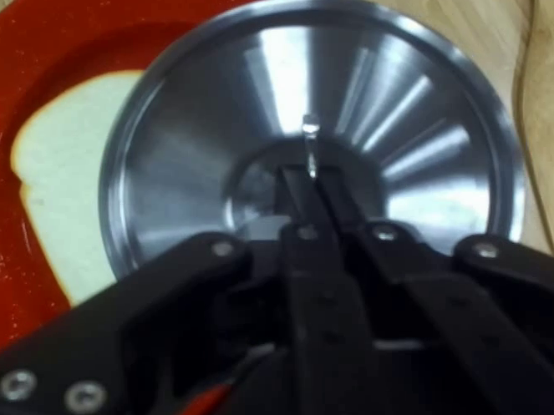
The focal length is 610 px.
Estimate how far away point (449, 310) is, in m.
0.10
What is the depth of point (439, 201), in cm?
17.2
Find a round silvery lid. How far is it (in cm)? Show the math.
Pixel: (311, 81)
Opposite edges: (106, 145), (508, 113)
Apparent span = sqrt((508 - 106)^2 + (145 - 113)^2) = 403 px
Actual span ≈ 11.2 cm
Depth = focal length * actual span / apparent span = 610 * 11.2 / 403 = 17.0 cm
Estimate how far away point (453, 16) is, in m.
0.30
